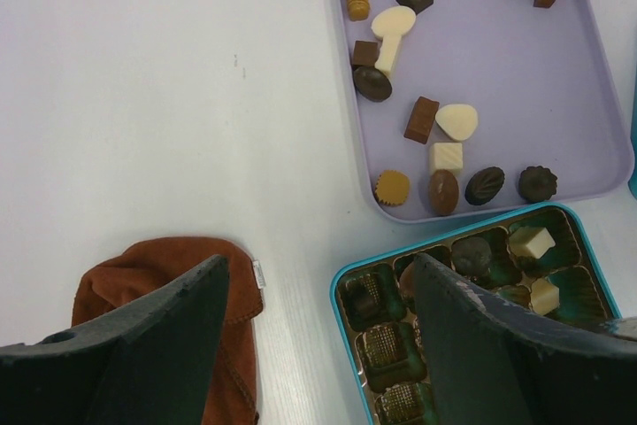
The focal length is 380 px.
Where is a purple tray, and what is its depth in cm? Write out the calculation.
Location: (504, 57)
Opposite edges: (358, 122), (612, 84)
Apparent size = √((612 − 358)² + (122 − 84)²) = 257 px
True size ≈ 22.1 cm
Distance = focal length × true size ÷ apparent size = 380 × 22.1 ÷ 257 = 32.7 cm
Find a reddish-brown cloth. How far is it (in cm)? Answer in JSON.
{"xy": [157, 258], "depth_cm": 32.2}
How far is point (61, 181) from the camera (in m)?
0.354
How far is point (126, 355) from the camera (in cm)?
7.1
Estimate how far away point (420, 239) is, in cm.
32.2
